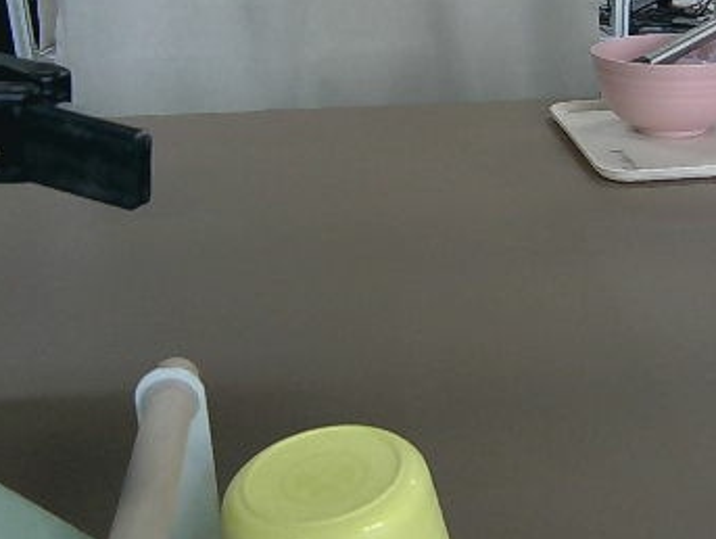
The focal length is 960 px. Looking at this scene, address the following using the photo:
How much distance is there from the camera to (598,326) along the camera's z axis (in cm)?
68.0

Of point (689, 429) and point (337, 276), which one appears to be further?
point (337, 276)

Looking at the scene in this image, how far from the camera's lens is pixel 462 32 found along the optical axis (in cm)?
186.9

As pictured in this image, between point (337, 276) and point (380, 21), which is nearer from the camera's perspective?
point (337, 276)

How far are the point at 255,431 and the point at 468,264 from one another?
0.899 ft

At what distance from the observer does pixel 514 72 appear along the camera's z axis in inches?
74.63

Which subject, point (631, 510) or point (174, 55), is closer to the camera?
point (631, 510)

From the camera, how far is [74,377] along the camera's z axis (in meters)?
0.670

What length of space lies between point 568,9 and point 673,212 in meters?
1.091

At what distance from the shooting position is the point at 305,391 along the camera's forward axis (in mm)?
630

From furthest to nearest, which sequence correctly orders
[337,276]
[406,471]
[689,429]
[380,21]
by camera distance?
[380,21], [337,276], [689,429], [406,471]

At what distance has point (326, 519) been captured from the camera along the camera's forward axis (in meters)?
0.251

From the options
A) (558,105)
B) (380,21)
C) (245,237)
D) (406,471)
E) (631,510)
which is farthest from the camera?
(380,21)

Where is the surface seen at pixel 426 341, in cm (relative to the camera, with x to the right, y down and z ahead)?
(4.8, 5.0, 68.0)

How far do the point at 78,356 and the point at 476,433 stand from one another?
0.294 meters

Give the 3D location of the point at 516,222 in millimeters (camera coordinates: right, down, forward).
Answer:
(146, -43, 882)

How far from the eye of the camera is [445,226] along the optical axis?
2.895 ft

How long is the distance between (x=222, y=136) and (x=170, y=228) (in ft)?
1.040

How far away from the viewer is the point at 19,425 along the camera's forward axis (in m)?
0.619

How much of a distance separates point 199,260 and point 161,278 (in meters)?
0.044

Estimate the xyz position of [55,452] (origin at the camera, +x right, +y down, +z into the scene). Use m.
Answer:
(-0.174, 0.105, 0.589)

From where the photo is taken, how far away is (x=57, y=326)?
29.25 inches

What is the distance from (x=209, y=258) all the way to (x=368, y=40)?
3.685ft
